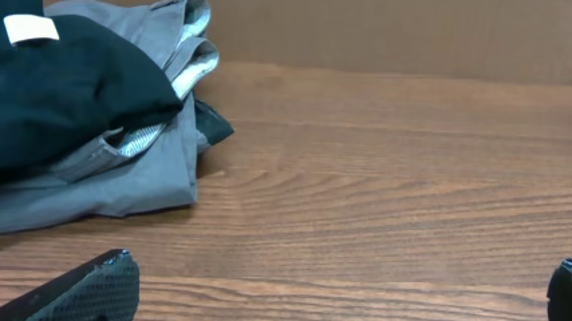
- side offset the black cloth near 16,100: 21.7 centimetres to the left
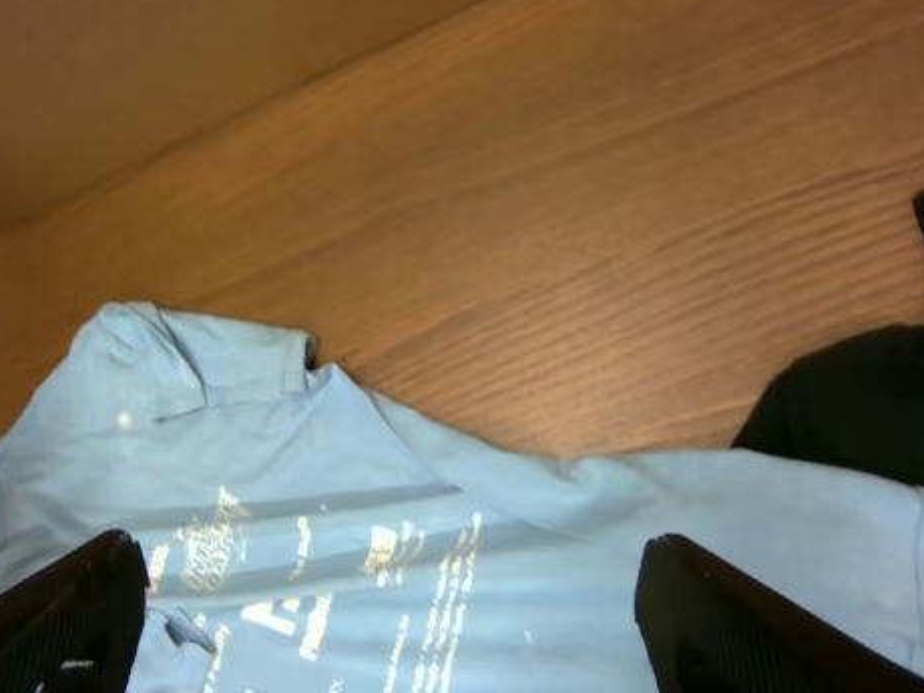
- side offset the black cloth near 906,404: 29.9 centimetres to the right
